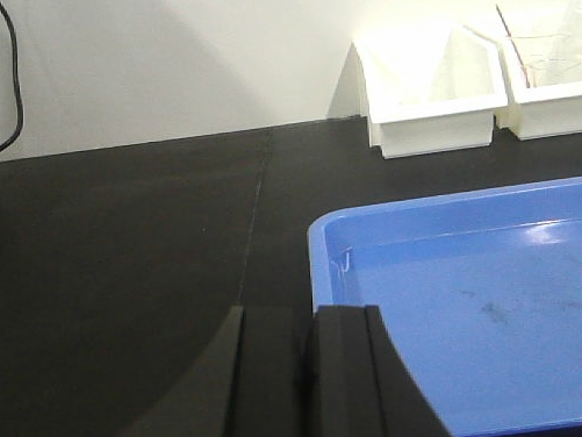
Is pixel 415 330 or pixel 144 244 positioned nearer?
pixel 415 330

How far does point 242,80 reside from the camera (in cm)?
84.7

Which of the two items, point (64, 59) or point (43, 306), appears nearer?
point (43, 306)

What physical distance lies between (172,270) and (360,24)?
0.476 metres

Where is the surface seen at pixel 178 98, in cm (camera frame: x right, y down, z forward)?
(-16.8, -18.0, 85.7)

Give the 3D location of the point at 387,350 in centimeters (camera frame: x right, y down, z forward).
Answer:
(1.6, 2.2, 9.8)

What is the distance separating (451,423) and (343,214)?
0.239 m

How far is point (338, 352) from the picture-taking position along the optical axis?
3.81 inches

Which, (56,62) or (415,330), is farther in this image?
(56,62)

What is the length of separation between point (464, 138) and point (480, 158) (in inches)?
1.47

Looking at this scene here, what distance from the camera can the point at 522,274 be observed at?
43.4 cm

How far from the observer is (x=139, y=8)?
31.47 inches

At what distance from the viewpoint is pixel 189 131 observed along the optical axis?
0.882 metres

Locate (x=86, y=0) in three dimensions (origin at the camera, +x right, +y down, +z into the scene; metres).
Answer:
(-0.281, -0.300, 0.794)

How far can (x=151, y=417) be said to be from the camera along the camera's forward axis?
81 millimetres

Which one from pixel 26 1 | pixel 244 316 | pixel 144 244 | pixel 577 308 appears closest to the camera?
pixel 244 316

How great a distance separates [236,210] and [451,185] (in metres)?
0.232

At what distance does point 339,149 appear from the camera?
749mm

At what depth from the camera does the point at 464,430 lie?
0.951ft

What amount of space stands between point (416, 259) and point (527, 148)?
274 millimetres

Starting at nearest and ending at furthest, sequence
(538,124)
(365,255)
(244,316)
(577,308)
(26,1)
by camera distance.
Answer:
(244,316) < (577,308) < (365,255) < (538,124) < (26,1)

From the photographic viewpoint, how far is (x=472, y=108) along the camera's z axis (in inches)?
25.19

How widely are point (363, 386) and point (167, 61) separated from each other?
807 mm
